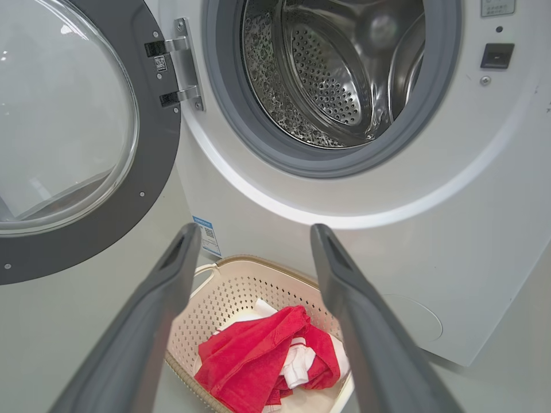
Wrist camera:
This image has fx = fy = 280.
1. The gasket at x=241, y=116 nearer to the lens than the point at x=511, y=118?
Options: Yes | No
No
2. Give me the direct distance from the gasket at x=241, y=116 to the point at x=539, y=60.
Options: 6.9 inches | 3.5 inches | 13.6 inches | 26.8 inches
13.6 inches
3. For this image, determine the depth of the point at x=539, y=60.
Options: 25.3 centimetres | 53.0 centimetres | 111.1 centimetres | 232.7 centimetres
25.3 centimetres
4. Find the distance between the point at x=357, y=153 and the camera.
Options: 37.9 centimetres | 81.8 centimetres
37.9 centimetres
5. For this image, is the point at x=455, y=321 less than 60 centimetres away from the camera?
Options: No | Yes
Yes
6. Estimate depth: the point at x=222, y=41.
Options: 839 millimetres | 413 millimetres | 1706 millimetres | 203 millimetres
413 millimetres
